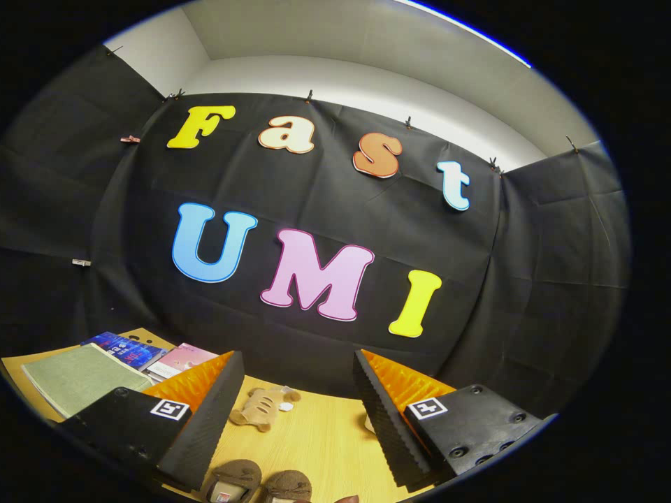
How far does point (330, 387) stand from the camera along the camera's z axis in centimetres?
75.8

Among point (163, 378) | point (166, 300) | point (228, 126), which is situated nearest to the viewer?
point (163, 378)

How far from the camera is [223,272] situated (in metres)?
0.757

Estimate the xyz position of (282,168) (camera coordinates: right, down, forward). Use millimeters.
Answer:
(-201, -383, 838)

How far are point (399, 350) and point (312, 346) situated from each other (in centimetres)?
35.3

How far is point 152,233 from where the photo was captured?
0.736 metres

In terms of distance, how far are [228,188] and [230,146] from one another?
0.252 meters

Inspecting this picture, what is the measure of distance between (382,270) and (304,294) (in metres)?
0.306

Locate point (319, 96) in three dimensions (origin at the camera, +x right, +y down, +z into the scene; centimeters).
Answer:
(-4.8, -96.0, 96.6)

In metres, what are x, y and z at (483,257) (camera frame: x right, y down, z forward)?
(0.704, 0.023, 0.924)

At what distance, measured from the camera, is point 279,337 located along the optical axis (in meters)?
0.759

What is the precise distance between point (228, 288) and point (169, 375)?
1.414ft

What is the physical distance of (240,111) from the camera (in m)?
0.862

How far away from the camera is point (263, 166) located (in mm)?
829

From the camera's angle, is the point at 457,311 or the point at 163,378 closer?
the point at 163,378

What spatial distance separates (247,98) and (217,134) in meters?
0.318

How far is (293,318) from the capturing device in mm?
775

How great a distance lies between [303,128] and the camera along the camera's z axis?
2.895 feet

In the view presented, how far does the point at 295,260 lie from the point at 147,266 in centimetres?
64.0

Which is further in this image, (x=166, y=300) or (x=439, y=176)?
(x=439, y=176)

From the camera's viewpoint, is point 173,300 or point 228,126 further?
point 228,126

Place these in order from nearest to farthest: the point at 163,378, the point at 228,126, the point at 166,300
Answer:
the point at 163,378 < the point at 166,300 < the point at 228,126

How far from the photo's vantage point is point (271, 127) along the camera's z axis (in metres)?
0.866
